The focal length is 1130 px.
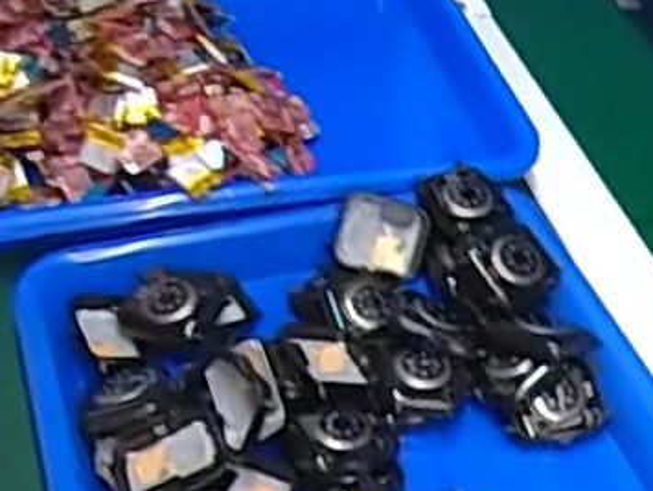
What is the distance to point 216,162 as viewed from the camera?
1.871 feet

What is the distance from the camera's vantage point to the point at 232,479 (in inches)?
17.71

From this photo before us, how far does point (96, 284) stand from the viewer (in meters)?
0.517

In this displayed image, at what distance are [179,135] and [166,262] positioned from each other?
0.075 metres

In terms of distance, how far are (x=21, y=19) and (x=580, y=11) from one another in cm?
37.6

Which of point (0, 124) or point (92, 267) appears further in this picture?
point (0, 124)

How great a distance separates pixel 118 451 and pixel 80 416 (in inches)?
0.81

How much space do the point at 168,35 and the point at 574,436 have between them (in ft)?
0.974

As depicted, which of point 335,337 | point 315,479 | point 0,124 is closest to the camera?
point 315,479

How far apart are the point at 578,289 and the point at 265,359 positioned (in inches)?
6.08

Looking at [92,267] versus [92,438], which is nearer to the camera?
[92,438]

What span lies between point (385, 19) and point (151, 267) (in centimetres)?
30.9

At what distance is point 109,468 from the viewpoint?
0.448m

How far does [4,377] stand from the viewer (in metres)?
0.584

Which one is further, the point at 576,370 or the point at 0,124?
the point at 0,124

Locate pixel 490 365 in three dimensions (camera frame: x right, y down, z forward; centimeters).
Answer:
(7.1, 5.2, 48.7)

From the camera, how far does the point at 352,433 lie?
1.475 feet

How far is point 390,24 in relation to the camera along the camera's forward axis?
0.761m

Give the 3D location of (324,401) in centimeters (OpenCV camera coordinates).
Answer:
(-0.1, 6.4, 45.8)

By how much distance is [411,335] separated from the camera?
0.482 metres

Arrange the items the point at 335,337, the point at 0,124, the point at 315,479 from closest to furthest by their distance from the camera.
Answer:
the point at 315,479
the point at 335,337
the point at 0,124

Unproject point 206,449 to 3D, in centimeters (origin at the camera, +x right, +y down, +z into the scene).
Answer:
(-4.7, 8.0, 44.1)

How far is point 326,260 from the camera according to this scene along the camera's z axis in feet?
1.802
